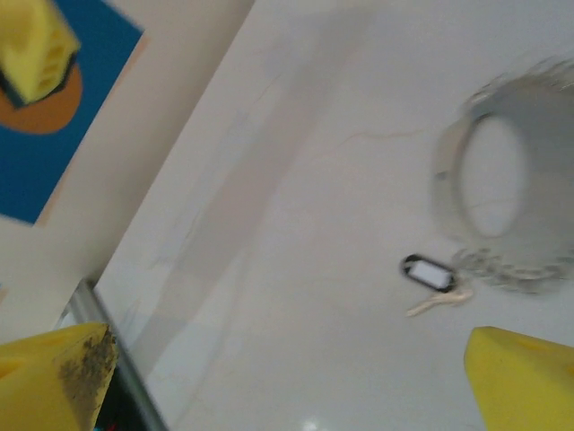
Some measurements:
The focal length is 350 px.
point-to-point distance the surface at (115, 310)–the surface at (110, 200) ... 22.8 centimetres
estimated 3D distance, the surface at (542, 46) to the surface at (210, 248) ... 42.7 centimetres
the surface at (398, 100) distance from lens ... 38.5 centimetres
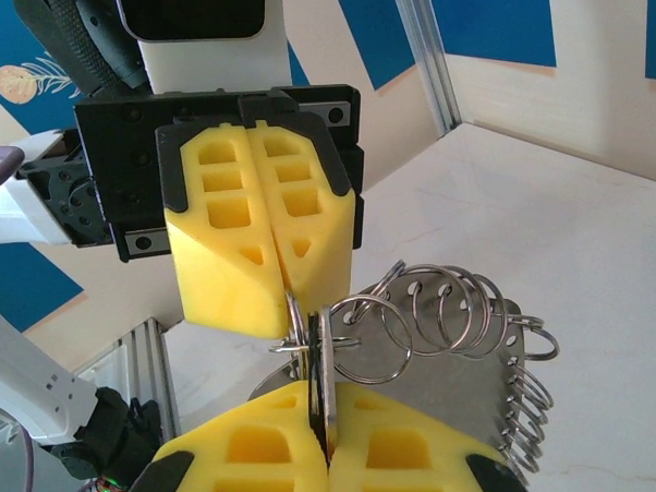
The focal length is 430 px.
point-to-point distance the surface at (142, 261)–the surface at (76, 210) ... 56.5 centimetres
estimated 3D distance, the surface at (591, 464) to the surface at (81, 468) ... 52.8 centimetres
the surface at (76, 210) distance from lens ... 23.8 centimetres
